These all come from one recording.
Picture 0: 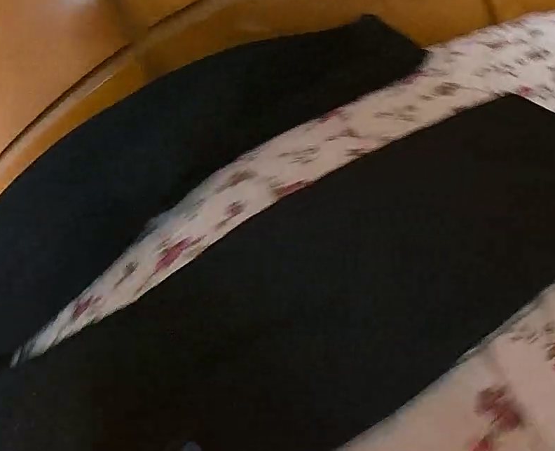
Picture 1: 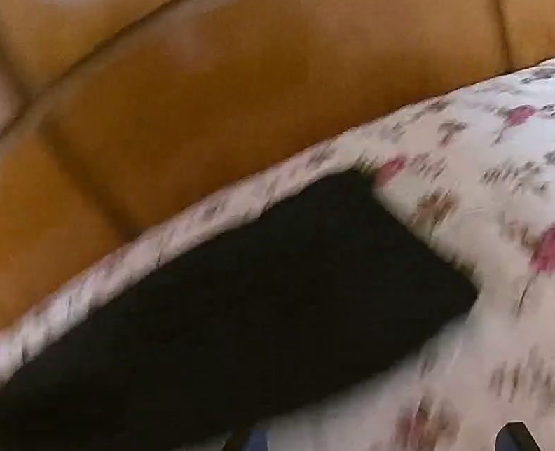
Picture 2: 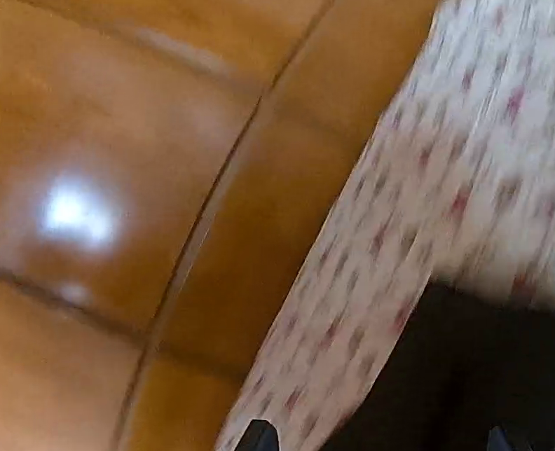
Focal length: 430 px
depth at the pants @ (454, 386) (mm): 202
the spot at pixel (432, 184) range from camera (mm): 353
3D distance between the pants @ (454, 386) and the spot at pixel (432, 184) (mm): 198
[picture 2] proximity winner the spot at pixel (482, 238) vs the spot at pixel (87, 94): spot at pixel (482, 238)
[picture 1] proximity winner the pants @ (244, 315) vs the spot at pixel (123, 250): pants @ (244, 315)
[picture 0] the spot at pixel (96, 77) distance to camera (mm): 448
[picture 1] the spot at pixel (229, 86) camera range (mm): 361
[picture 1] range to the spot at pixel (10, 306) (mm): 417
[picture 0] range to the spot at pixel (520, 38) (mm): 360
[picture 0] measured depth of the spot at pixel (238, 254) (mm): 249
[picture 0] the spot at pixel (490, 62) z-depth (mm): 337
